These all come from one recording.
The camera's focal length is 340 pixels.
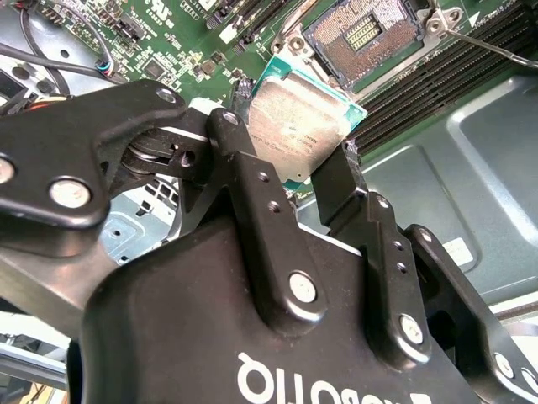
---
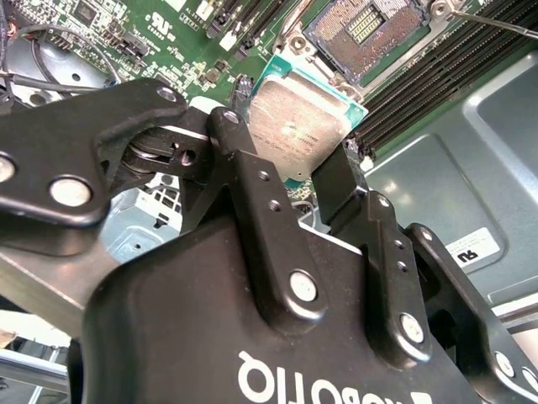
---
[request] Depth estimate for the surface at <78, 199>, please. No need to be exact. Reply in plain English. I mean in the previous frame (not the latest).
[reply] The camera sees the surface at <78, 199> at a depth of 6 centimetres.
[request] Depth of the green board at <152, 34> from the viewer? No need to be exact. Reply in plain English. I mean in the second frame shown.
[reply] The green board at <152, 34> lies at roughly 21 centimetres from the camera.
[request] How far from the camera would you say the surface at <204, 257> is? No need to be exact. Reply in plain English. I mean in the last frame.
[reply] The distance from the camera to the surface at <204, 257> is 7 centimetres.
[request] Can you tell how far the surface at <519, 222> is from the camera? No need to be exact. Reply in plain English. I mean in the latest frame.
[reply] The image puts the surface at <519, 222> at a depth of 17 centimetres.
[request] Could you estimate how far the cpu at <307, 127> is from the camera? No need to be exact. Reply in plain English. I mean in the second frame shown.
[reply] The cpu at <307, 127> lies at roughly 15 centimetres from the camera.
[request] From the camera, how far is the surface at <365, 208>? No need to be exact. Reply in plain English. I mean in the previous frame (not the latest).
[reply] Along the camera's viewing axis, the surface at <365, 208> is 12 centimetres out.
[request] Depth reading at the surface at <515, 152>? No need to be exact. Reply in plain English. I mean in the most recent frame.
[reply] Along the camera's viewing axis, the surface at <515, 152> is 19 centimetres out.
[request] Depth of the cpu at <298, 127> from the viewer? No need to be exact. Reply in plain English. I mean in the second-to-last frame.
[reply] The cpu at <298, 127> sits 15 centimetres from the camera.
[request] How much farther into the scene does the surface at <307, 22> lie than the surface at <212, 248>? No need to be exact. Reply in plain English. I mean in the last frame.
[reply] The depth of the surface at <307, 22> exceeds that of the surface at <212, 248> by 13 centimetres.
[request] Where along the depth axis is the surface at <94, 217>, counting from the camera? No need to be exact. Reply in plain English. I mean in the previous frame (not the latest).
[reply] In camera coordinates, the surface at <94, 217> has a depth of 6 centimetres.
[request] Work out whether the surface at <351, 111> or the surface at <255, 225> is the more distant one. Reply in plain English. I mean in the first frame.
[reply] Ranking the surface at <351, 111> and the surface at <255, 225> by depth, the farther comes out as the surface at <351, 111>.
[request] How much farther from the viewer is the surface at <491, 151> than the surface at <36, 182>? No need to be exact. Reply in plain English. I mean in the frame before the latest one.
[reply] How much farther the surface at <491, 151> is than the surface at <36, 182> from the camera: 15 centimetres.
